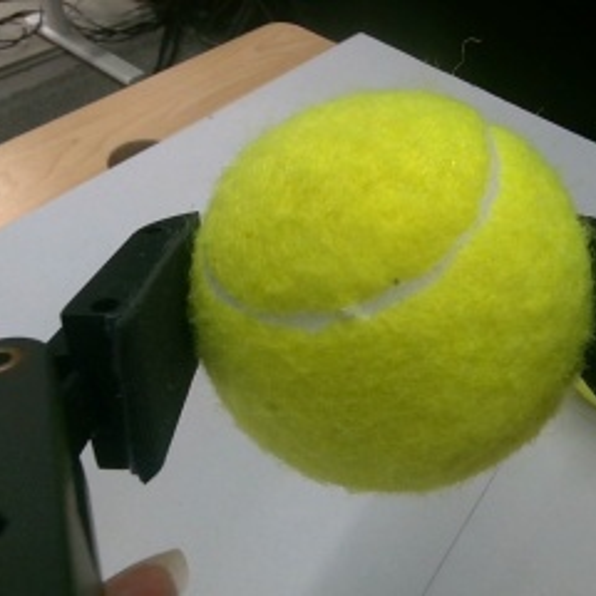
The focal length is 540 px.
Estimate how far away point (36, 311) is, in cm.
28.1
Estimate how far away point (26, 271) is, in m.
0.297
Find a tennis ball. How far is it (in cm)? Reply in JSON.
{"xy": [393, 279], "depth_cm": 7.3}
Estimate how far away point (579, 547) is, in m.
0.236
